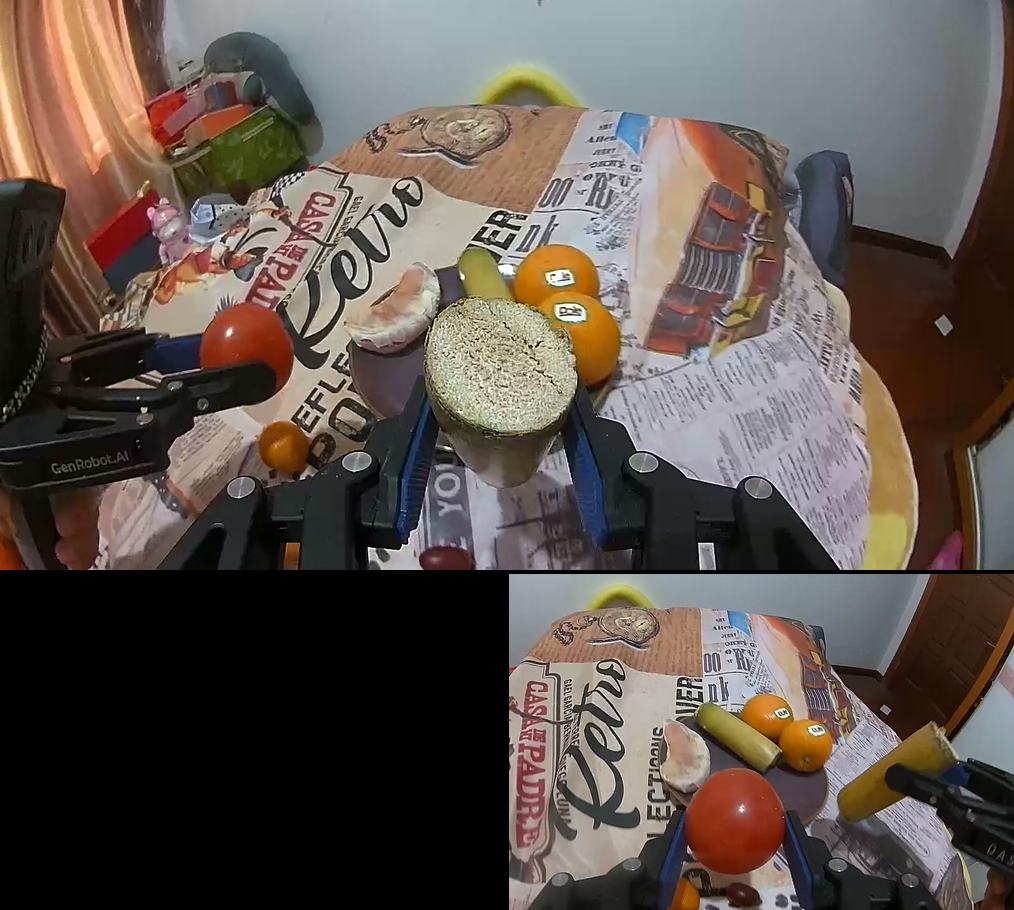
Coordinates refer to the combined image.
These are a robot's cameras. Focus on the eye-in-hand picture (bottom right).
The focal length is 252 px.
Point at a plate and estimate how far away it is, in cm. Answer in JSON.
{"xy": [817, 794], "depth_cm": 26.5}
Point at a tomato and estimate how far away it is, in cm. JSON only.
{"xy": [735, 820], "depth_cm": 9.7}
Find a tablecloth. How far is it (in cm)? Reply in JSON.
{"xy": [605, 775], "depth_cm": 23.7}
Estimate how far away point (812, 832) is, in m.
0.244
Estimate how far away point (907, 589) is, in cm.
131.2
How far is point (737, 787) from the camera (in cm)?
10.4
